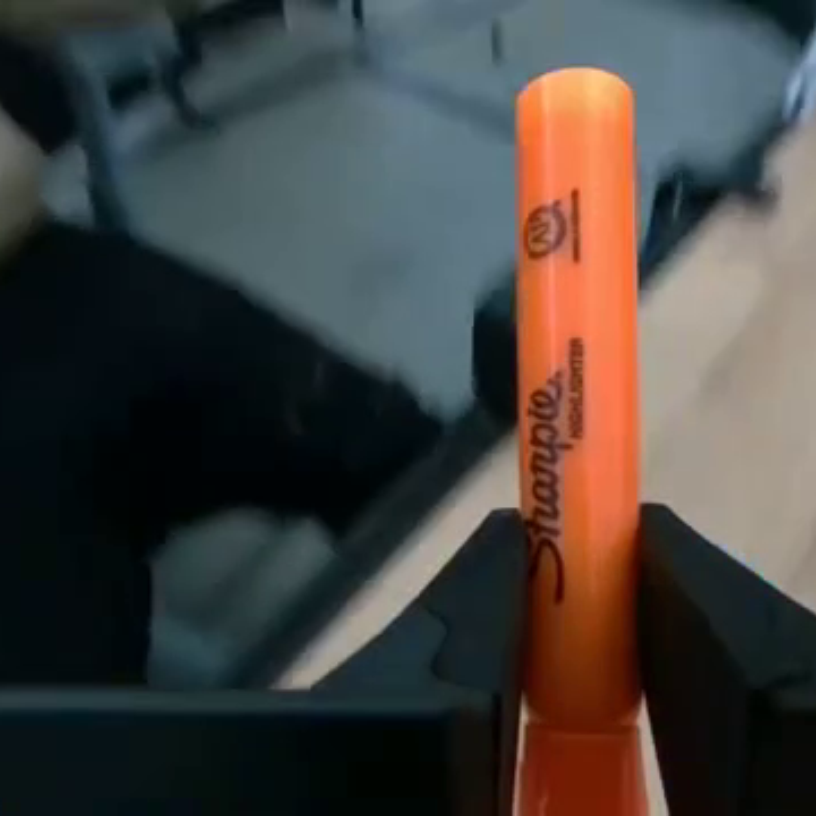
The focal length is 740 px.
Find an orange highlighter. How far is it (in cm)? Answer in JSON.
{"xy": [574, 103], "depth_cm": 10.1}
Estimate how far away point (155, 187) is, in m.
1.786
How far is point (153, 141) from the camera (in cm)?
190.9
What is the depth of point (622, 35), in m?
2.463
